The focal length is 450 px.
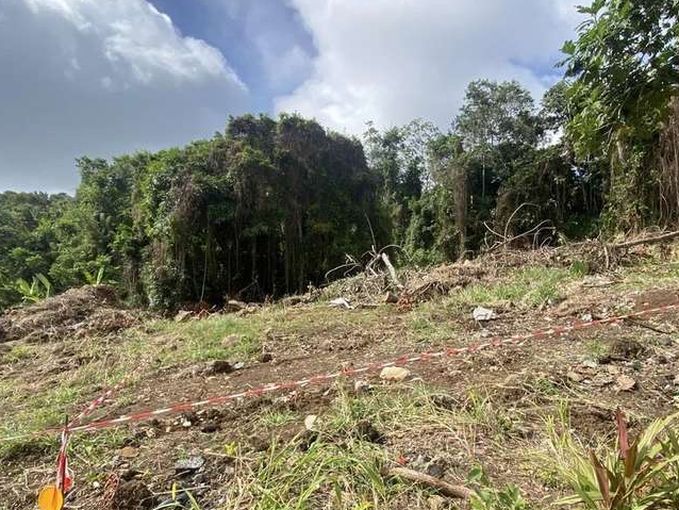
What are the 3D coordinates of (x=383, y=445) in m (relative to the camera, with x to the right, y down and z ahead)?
(0.21, 0.90, 2.01)

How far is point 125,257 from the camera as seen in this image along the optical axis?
477 inches

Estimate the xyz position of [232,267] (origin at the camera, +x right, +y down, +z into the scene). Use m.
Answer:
(-2.60, 0.41, 11.44)

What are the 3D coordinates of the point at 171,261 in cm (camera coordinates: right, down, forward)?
(-386, 24, 1090)

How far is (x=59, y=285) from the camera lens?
1288 centimetres

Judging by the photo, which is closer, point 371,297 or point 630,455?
point 630,455

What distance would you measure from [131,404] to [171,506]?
5.31 ft

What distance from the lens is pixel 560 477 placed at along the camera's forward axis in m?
1.26

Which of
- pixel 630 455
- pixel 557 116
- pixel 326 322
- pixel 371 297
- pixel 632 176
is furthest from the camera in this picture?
pixel 557 116

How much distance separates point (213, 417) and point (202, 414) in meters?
0.10

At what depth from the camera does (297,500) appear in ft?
5.15

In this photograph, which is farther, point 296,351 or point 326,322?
point 326,322

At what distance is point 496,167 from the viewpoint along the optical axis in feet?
51.9

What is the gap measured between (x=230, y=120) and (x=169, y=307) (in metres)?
4.71

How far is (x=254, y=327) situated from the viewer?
17.4 feet

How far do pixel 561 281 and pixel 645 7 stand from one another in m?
3.82

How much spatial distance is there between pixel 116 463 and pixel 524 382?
7.20 feet

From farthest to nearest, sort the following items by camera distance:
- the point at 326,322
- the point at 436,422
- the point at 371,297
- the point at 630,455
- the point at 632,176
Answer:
the point at 632,176
the point at 371,297
the point at 326,322
the point at 436,422
the point at 630,455

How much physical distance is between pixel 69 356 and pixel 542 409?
4.90 meters

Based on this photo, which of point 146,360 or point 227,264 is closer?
point 146,360

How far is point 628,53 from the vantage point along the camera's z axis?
6191 millimetres

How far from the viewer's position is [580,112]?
22.7 ft

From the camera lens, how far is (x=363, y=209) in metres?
12.5
